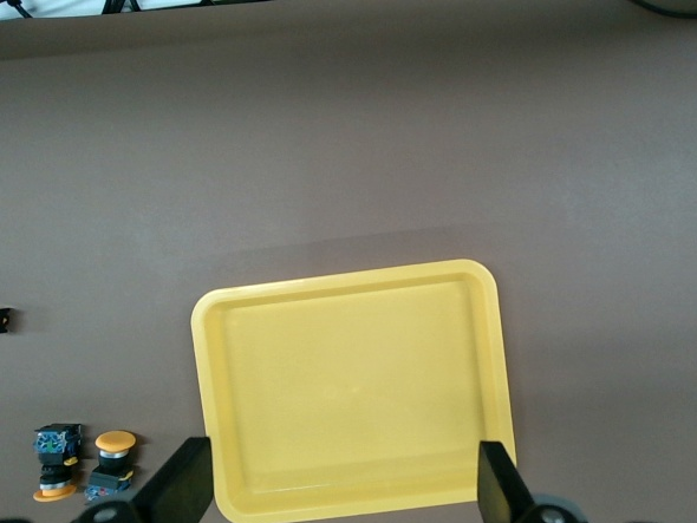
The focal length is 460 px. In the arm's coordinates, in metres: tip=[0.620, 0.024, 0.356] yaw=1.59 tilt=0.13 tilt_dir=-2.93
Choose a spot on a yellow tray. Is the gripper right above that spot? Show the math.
Yellow tray: pixel (352, 389)
Spot straight below the gripper: (376, 340)
Error right in the image ~ -0.028 m
Error up in the image ~ -0.054 m
Image right, in the arm's axes = (cos(yaw), sin(yaw)) = (cos(1.59), sin(1.59)) = (-0.019, 1.000)
Image up, in the arm's axes = (-sin(yaw), cos(yaw)) = (-1.000, -0.019)
Move = error right * image right + error up * image up = -0.028 * (-0.019, 1.000) + (-0.054) * (-1.000, -0.019) = (0.055, -0.027) m
Goal = tip + move = (0.620, 0.024) + (0.055, -0.027) = (0.675, -0.003) m
Distance to move = sqrt(0.055**2 + (-0.027)**2) = 0.061 m
Lined up (within 0.02 m)? 0.061 >= 0.02, so no
